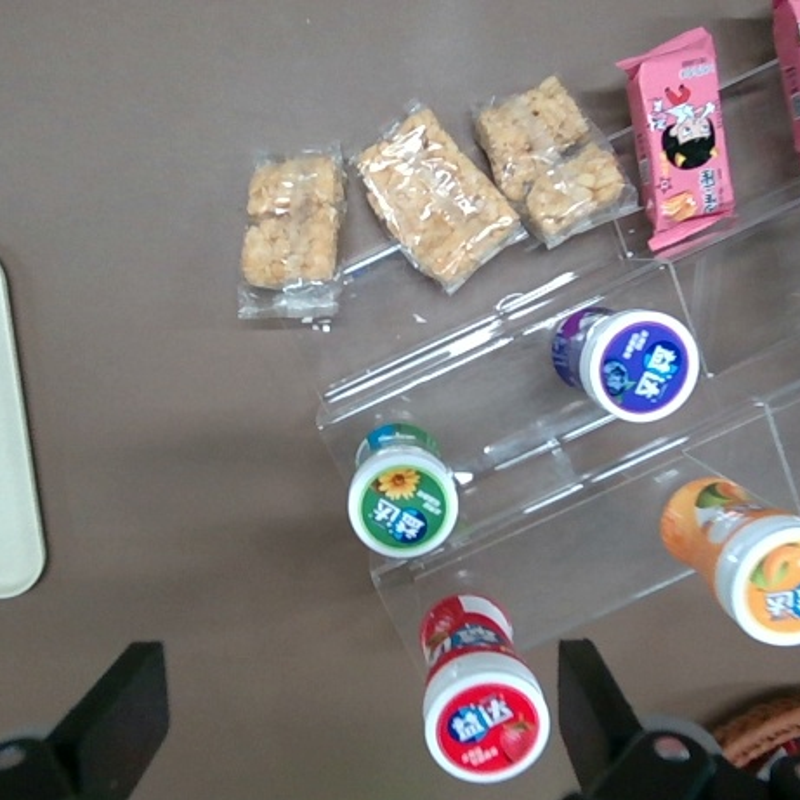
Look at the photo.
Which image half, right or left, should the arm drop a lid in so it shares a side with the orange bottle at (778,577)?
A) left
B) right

B

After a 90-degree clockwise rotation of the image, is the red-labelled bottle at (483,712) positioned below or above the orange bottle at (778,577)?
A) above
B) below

A

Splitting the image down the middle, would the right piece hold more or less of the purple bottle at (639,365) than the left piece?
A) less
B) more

B

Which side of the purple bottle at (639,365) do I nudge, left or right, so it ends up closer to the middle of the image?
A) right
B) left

A

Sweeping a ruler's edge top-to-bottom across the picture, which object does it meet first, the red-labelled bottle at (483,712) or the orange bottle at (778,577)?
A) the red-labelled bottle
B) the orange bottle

B

